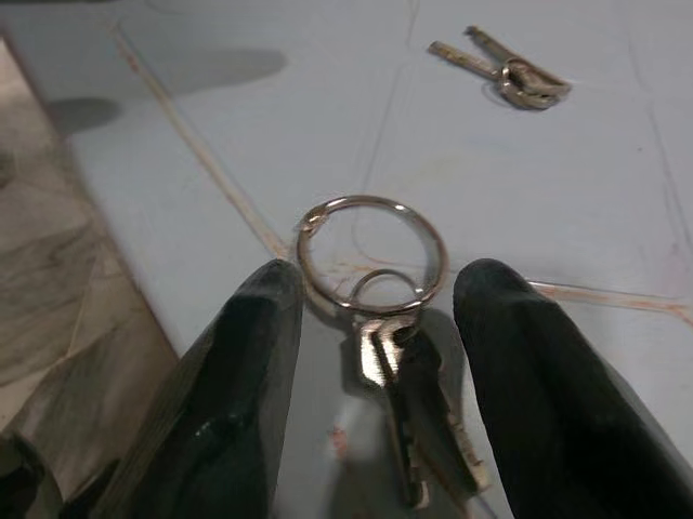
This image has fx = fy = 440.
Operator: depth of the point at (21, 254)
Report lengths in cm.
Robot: Looks like 86.0 centimetres.
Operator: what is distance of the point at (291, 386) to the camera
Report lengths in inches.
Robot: 3.8 inches, roughly.
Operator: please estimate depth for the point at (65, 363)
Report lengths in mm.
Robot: Close to 781 millimetres.
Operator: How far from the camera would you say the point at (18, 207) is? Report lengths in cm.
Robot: Estimated at 90.5 centimetres.
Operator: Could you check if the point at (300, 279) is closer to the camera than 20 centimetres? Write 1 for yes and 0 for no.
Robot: 1
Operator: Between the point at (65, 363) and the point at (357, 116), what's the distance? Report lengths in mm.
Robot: It comes to 842 millimetres.
